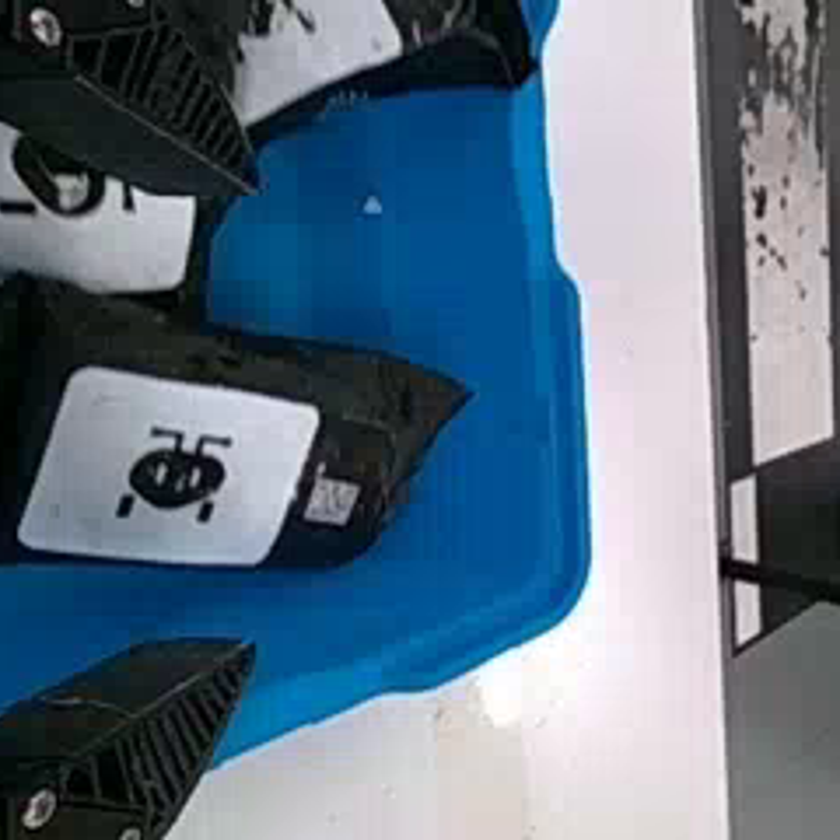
open gripper how much for the white label at 173,463?
2.5 in
At what distance from the camera does the white label at 173,463 appear?
8.1 in
Need depth of the black packet at 68,491 from the camera.
7.6 in
